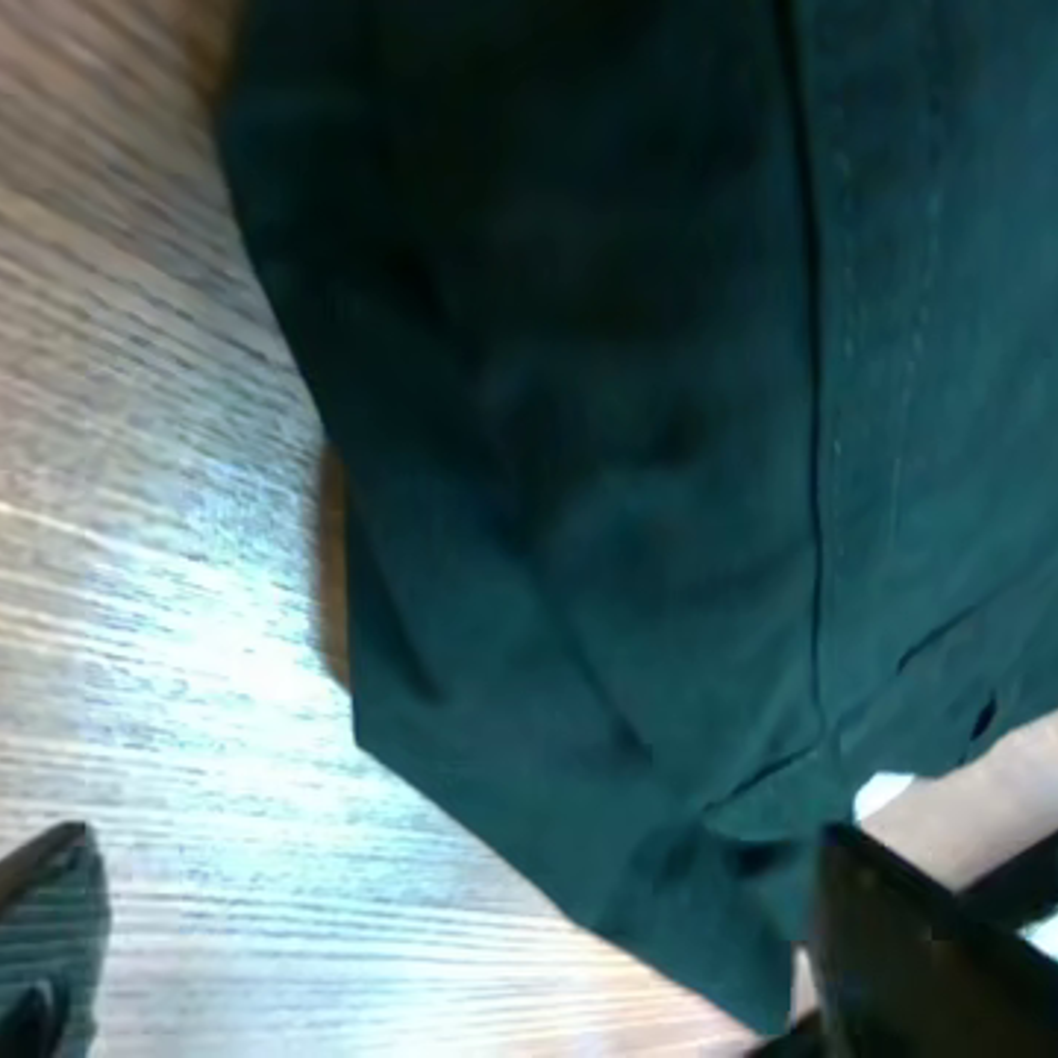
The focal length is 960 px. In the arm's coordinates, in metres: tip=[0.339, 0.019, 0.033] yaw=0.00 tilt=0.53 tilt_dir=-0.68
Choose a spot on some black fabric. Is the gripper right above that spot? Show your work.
Black fabric: at (844, 312)
Going straight down, the gripper lands at: (311, 557)
Error right in the picture ≈ 0.067 m
Error up in the picture ≈ 0.027 m
Picture right, in the arm's axes = (cos(yaw), sin(yaw)) = (cos(0.00), sin(0.00)) = (1.000, 0.000)
Picture up, in the arm's axes = (-sin(yaw), cos(yaw)) = (0.000, 1.000)
Move = error right * picture right + error up * picture up = 0.067 * (1.000, 0.000) + 0.027 * (0.000, 1.000) = (0.067, 0.027) m
Target = tip + move = (0.339, 0.019) + (0.067, 0.027) = (0.406, 0.046) m
Distance to move = sqrt(0.067^2 + 0.027^2) = 0.072 m
Lined up (within 0.02 m)? 0.072 >= 0.02, so no
